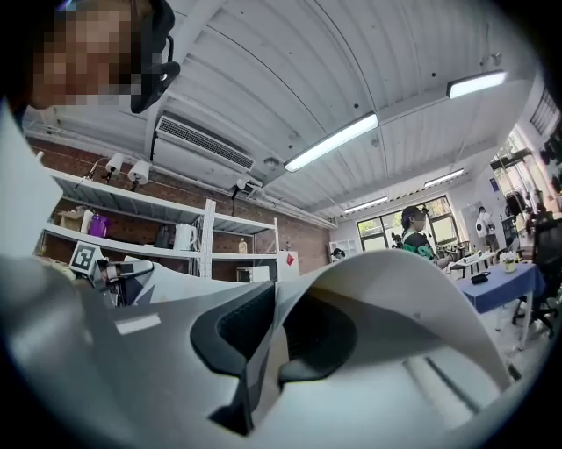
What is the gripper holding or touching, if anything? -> Its black fingers seem to be gripping a large, thin, pale grey or white sheet of material.
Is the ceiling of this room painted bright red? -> No, the ceiling is white.
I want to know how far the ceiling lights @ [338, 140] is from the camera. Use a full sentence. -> The ceiling lights @ [338, 140] has a depth from the camera of 1.3 m.
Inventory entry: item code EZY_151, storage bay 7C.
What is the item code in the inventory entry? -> EZY_151
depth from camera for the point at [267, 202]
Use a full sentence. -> The distance from the camera to the point at [267, 202] is 2.6 m.
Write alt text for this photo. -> A fisheye view from a gripper handling a pale, curved sheet in a workshop with shelves, a brick wall and people in the background.
